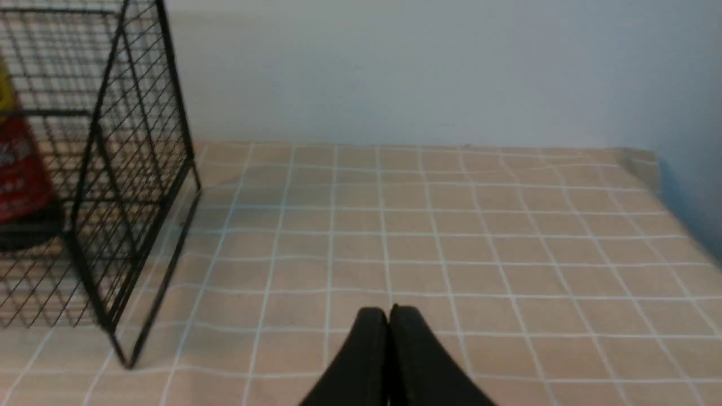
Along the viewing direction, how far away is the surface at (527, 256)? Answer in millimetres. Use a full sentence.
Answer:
Along the camera's viewing axis, the surface at (527, 256) is 469 mm out.
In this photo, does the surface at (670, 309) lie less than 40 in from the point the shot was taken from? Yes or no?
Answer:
Yes.
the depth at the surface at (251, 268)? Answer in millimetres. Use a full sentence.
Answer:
Measured from the camera, the surface at (251, 268) is 440 mm away.
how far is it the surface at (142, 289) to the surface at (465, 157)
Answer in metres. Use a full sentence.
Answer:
A string stretched from the surface at (142, 289) to the surface at (465, 157) would measure 0.377 m.
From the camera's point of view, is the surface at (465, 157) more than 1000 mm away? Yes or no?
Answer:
No.
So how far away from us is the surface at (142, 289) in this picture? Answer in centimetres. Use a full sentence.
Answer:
The surface at (142, 289) is at a depth of 41.2 cm.
